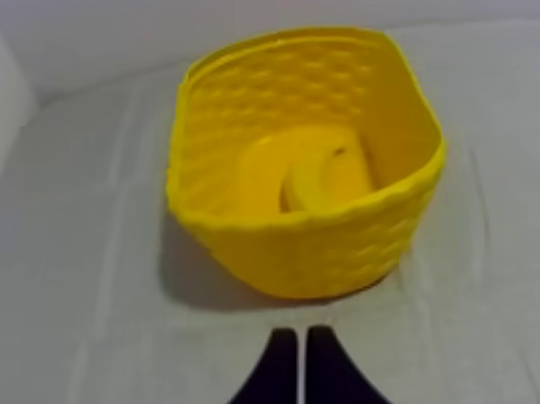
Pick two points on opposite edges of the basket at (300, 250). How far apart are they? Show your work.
Real size: about 19.3 cm
Edge pixels: (169, 163), (444, 163)
Size in pixels = 444 - 169 = 275 px
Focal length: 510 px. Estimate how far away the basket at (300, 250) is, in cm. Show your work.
Distance from the camera = focal length * real size / size in pixels = 510 * 19.3 / 275 = 35.8 cm
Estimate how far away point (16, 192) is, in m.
0.560
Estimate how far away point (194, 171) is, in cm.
40.4
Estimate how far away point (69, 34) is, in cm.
61.3
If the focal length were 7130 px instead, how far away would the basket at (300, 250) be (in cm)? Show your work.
Distance from the camera = focal length * real size / size in pixels = 7130 * 19.3 / 275 = 500.4 cm
